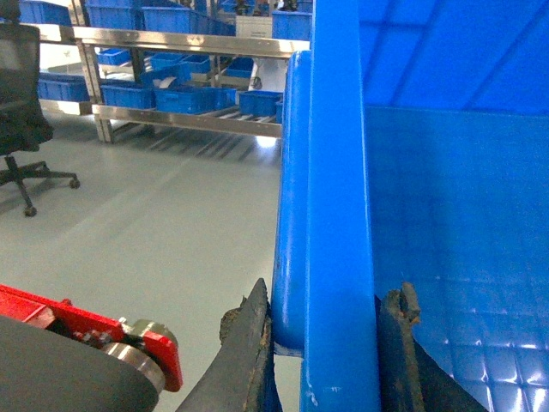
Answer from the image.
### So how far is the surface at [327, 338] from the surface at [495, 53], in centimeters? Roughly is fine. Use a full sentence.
The distance separating the surface at [327, 338] and the surface at [495, 53] is roughly 23cm.

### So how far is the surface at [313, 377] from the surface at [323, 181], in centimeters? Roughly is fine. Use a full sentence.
The distance separating the surface at [313, 377] and the surface at [323, 181] is roughly 5cm.

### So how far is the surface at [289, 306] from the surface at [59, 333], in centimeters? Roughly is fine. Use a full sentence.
The distance separating the surface at [289, 306] and the surface at [59, 333] is roughly 43cm.

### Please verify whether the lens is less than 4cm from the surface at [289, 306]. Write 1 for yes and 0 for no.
0

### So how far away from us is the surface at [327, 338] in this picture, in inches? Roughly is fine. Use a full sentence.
The surface at [327, 338] has a depth from the camera of 3in.

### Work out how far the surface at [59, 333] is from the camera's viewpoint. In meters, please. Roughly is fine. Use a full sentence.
In this image, the depth of the surface at [59, 333] is roughly 0.41m.

